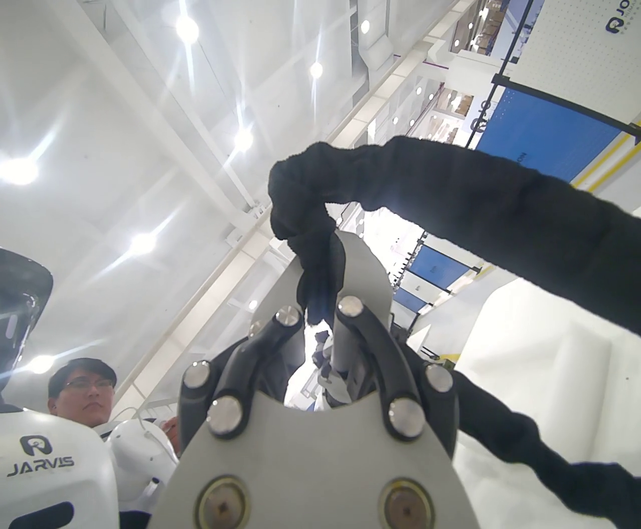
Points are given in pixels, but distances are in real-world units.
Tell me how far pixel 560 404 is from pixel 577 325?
3.73 inches

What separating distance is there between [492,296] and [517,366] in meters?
0.355

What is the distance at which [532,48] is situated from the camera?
1.525 meters

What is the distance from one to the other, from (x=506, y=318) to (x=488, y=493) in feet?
1.127

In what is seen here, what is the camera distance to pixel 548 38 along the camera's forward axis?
142.6 centimetres

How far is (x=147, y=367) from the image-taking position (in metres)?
4.808

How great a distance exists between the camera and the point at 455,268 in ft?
13.164

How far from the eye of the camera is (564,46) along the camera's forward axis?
139.7cm

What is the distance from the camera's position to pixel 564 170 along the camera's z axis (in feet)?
6.517

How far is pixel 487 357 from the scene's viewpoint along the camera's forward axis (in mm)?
409

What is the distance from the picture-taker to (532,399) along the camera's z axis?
299 millimetres

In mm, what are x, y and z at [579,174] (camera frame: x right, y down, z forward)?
(2292, -720, 1949)

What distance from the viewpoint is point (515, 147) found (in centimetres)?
210.9

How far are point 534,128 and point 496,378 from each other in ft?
8.207

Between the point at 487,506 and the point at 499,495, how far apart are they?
0.025m

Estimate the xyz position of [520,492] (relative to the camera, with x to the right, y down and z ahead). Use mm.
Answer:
(227, 270, 240)

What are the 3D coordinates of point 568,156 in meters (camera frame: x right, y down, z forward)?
(2.122, -0.850, 1.891)

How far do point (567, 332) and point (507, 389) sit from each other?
0.160 metres
